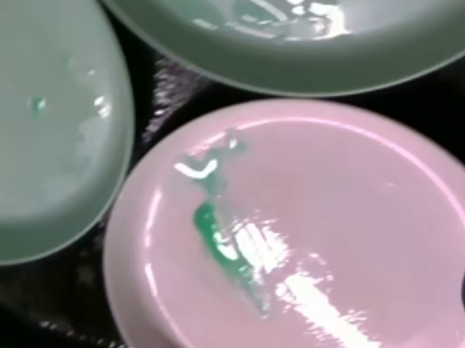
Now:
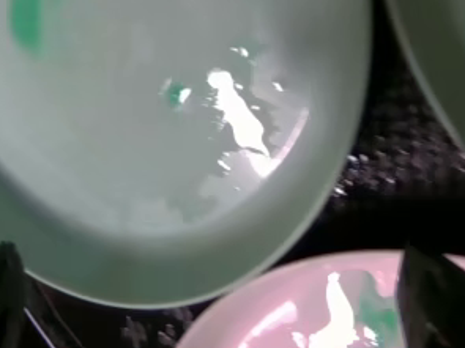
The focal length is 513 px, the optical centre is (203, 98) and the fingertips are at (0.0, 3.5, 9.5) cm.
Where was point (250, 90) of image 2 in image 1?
[76, 81]
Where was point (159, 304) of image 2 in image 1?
[79, 233]
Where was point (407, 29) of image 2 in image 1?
[131, 16]
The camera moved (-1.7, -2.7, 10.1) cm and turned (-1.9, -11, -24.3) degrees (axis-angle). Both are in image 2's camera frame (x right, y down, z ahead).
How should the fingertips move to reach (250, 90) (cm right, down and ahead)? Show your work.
Same point in image 1: (76, 81)
Lens distortion: small
Without the rotation = (76, 81) rotated by (1.9, 11, 24.3) degrees = (195, 36)
Disparity in x = 195 - 250 = -55 px
Pixels from centre = 195 - 203 = -8 px
Depth = (focal length * move right - pixels from centre * move ahead) / disparity = (513 * (-1.7) - (-8) * 10.1) / (-55) = (-872.1 - (-80.8)) / (-55) = -791.3 / (-55) = 14.4 cm
Right of the camera = (x - centre x) * depth / focal length = (250 - 203) * 14.4 / 513 = 1.3 cm
Down from the camera = (y - centre y) * depth / focal length = (90 - 98) * 14.4 / 513 = -0.2 cm
Offset = (right, down, depth) - fingertips = (1.3, -0.2, 14.4) - (0.0, 3.5, 9.5) = (1.3, -3.7, 4.9) cm
If I closed now, would that point be between the fingertips? no
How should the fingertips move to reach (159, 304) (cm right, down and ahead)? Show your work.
Same point in image 1: (79, 233)
Lens distortion: small
Without the rotation = (79, 233) rotated by (1.9, 11, 24.3) degrees = (139, 171)
Disparity in y = 171 - 304 = -133 px
Pixels from centre = 171 - 98 = 73 px
Depth = (focal length * move down - pixels from centre * move ahead) / disparity = (513 * (-2.7) - 73 * 10.1) / (-133) = (-1385.1 - 737.3) / (-133) = -2122.4 / (-133) = 16.0 cm
Right of the camera = (x - centre x) * depth / focal length = (159 - 203) * 16.0 / 513 = -1.4 cm
Down from the camera = (y - centre y) * depth / focal length = (304 - 98) * 16.0 / 513 = 6.4 cm
Offset = (right, down, depth) - fingertips = (-1.4, 6.4, 16.0) - (0.0, 3.5, 9.5) = (-1.4, 2.9, 6.5) cm
If I closed now, would that point be between the fingertips? no
